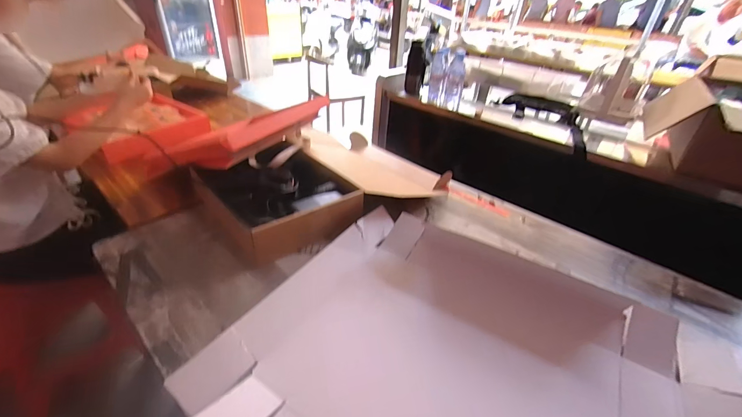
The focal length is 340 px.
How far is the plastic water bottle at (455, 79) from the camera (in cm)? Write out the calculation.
Edge pixels: (460, 48), (450, 108)
Actual size ≈ 24.6 cm
Size in the image = √((460 − 450)² + (108 − 48)²) = 61 px
Distance from the camera = focal length × actual size / size in the image = 340 × 24.6 / 61 = 137.1 cm
